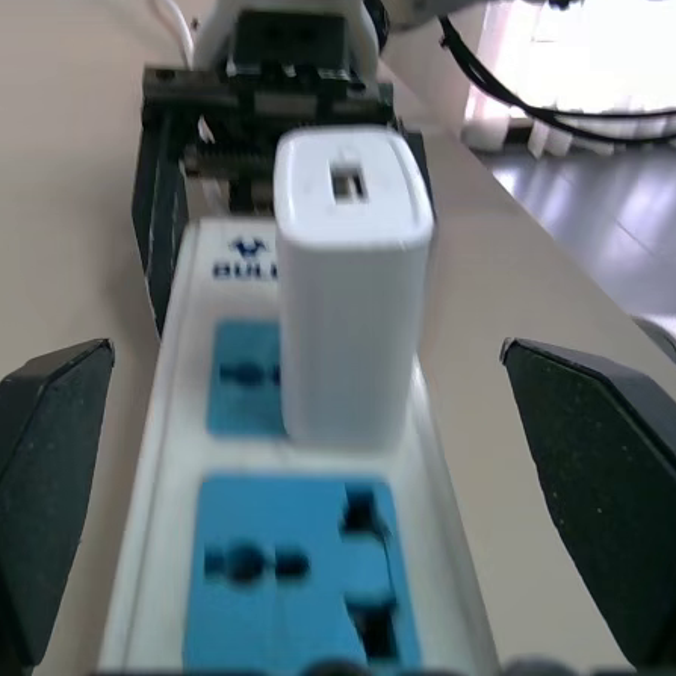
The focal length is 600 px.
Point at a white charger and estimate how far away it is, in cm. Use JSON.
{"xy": [354, 275], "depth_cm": 9.7}
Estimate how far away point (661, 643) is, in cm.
6.6
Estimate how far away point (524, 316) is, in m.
0.200
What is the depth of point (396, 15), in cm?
26.7
